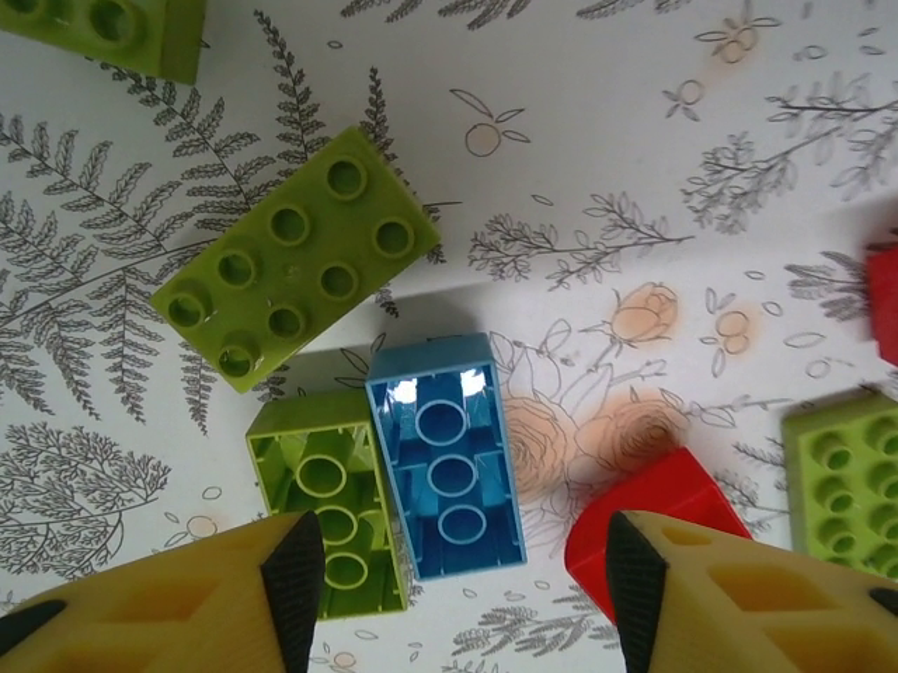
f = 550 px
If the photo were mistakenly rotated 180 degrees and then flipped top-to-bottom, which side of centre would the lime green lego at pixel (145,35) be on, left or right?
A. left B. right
B
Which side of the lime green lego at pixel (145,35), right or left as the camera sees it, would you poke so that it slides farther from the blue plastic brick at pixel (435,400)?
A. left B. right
B
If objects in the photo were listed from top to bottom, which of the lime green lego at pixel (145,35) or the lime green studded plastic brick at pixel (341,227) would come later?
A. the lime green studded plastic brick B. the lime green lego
A
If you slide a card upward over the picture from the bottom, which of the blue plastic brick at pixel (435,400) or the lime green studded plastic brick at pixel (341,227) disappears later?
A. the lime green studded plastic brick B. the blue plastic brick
A
